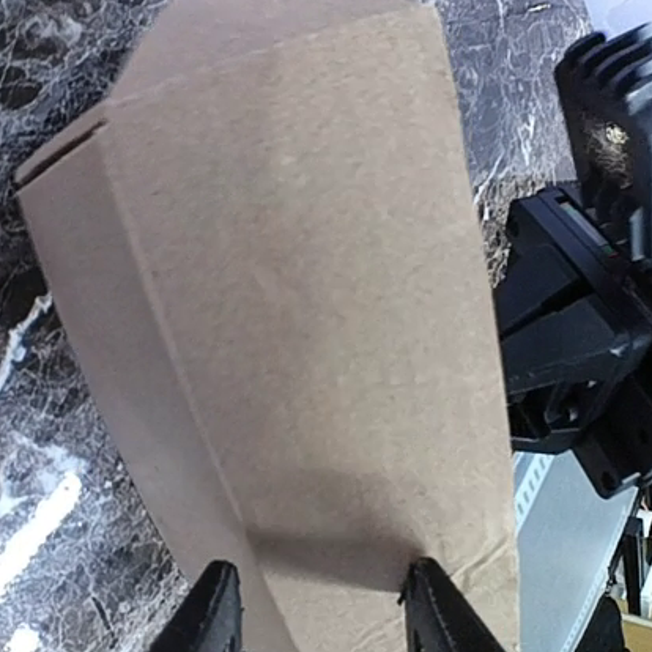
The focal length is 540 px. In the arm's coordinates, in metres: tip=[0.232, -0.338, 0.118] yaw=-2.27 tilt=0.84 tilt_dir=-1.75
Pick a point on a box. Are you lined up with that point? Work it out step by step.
Box: pixel (301, 281)
Spot straight below the gripper: (330, 584)
Gap right in the image ≈ -0.013 m
Gap up in the image ≈ 0.057 m
Image right, in the arm's axes = (cos(yaw), sin(yaw)) = (cos(-2.27), sin(-2.27)) = (-0.644, -0.765)
Image up, in the arm's axes = (-sin(yaw), cos(yaw)) = (0.765, -0.644)
Move = gap right * image right + gap up * image up = -0.013 * (-0.644, -0.765) + 0.057 * (0.765, -0.644) = (0.052, -0.027) m
Goal = tip + move = (0.232, -0.338) + (0.052, -0.027) = (0.284, -0.365) m
Distance to move = sqrt(0.052^2 + (-0.027)^2) = 0.059 m
Lined up (within 0.02 m)? 0.059 >= 0.02, so no
